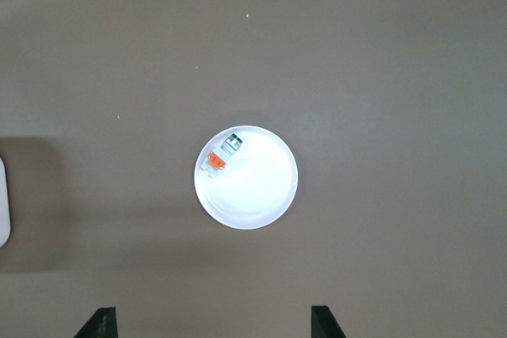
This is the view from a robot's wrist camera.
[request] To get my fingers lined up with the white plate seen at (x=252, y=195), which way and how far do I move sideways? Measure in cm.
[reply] Right: 4.5 centimeters.
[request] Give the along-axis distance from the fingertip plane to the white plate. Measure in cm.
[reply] Approximately 44.6 centimeters.
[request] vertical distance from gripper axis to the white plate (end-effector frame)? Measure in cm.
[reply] Up: 0.4 centimeters.
